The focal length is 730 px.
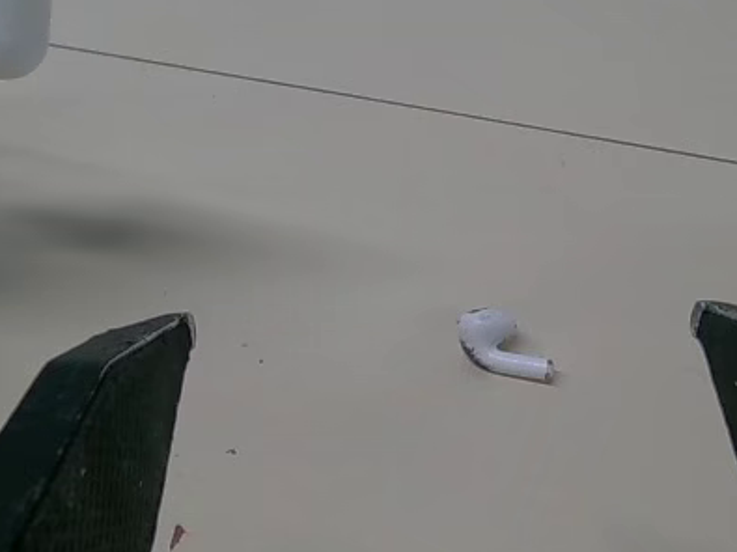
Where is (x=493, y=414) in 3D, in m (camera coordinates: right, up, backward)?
(0.032, -0.035, -0.187)

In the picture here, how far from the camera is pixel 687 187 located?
257 mm

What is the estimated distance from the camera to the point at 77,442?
0.220 ft

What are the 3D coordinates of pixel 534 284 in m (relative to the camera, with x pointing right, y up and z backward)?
(0.051, -0.002, -0.224)

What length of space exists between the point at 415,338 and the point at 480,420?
36mm

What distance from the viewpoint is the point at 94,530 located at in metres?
0.069

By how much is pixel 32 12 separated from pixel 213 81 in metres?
0.178

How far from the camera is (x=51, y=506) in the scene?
0.062 m

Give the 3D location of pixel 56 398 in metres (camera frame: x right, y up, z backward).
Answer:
(-0.030, -0.012, -0.072)

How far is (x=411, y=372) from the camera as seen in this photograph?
20.2 centimetres

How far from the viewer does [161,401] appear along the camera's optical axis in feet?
0.301

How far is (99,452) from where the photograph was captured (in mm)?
71

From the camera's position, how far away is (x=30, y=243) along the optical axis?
27.2cm

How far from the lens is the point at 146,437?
85 millimetres

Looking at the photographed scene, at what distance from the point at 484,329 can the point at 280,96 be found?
19.9 cm
